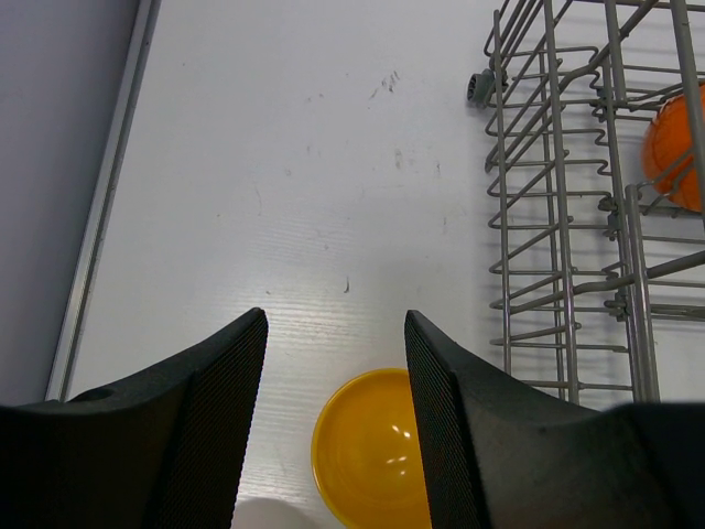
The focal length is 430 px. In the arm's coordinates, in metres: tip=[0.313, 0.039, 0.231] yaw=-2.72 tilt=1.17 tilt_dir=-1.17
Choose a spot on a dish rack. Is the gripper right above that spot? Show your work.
Dish rack: at (576, 107)
Spot straight below the gripper: (331, 362)
Offset right in the image ≈ 0.236 m
Offset up in the image ≈ 0.247 m
Image right, in the arm's axes = (cos(yaw), sin(yaw)) = (cos(-2.72), sin(-2.72)) = (-0.912, -0.409)
Image up, in the arm's axes = (-sin(yaw), cos(yaw)) = (0.409, -0.912)
Move = offset right × image right + offset up × image up = 0.236 × (-0.912, -0.409) + 0.247 × (0.409, -0.912) = (-0.114, -0.322) m
Target = tip + move = (0.313, 0.039) + (-0.114, -0.322) = (0.199, -0.283) m
Distance to move = √((-0.114)² + (-0.322)²) = 0.342 m
Lined up (within 0.02 m)? 0.342 ≥ 0.02, so no
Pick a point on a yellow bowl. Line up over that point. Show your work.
Yellow bowl: at (366, 454)
Spot straight below the gripper: (331, 362)
Offset right in the image ≈ 0.028 m
Offset up in the image ≈ -0.070 m
Image right, in the arm's axes = (cos(yaw), sin(yaw)) = (cos(-2.72), sin(-2.72)) = (-0.912, -0.409)
Image up, in the arm's axes = (-sin(yaw), cos(yaw)) = (0.409, -0.912)
Move = offset right × image right + offset up × image up = 0.028 × (-0.912, -0.409) + (-0.070) × (0.409, -0.912) = (-0.054, 0.052) m
Target = tip + move = (0.313, 0.039) + (-0.054, 0.052) = (0.259, 0.091) m
Distance to move = √((-0.054)² + 0.052²) = 0.075 m
Lined up already (within 0.02 m)? 0.075 ≥ 0.02, so no
